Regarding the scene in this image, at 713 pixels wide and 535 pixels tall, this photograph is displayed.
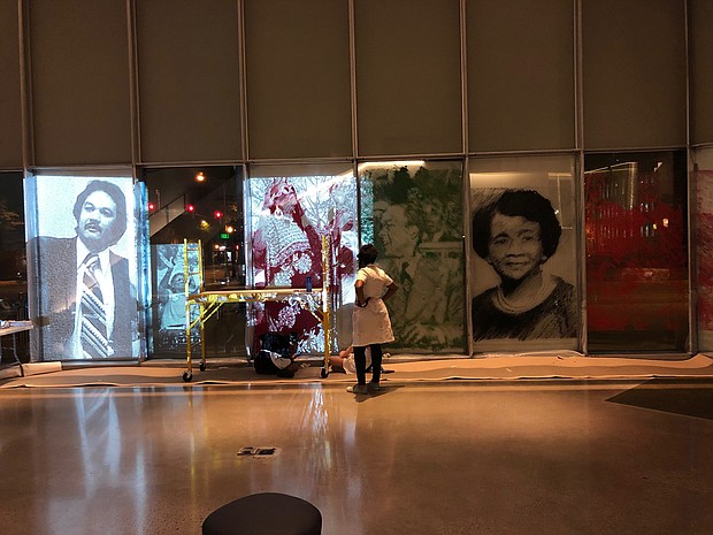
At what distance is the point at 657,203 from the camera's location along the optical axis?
27.6 ft

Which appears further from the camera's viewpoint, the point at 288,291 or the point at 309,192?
the point at 309,192

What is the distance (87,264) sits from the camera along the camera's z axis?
344 inches

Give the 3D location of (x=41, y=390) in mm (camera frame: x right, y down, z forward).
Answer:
(-3751, 1467, 7293)

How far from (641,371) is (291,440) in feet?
15.1

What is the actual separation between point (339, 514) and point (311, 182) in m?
5.61

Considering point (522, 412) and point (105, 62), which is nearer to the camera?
point (522, 412)

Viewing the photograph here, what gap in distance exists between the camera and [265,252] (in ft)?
28.3

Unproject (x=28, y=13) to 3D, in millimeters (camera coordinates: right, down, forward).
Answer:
(-4605, -3565, 8578)

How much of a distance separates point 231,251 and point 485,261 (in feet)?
11.7

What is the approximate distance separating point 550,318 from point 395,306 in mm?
2167

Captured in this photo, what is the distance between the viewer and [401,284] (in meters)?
8.56

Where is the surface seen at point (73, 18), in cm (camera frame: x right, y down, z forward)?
(-398, -348, 858)

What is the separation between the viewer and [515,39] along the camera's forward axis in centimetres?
839

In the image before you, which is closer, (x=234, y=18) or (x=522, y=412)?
(x=522, y=412)

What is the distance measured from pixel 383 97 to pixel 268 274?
9.67 ft

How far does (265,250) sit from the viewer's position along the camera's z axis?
340 inches

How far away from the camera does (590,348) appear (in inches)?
334

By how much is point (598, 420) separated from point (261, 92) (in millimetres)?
6011

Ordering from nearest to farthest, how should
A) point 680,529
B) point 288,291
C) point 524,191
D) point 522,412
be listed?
point 680,529 → point 522,412 → point 288,291 → point 524,191

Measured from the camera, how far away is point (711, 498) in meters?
3.84

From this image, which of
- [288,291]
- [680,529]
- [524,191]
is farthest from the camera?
[524,191]

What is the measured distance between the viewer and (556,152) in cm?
842
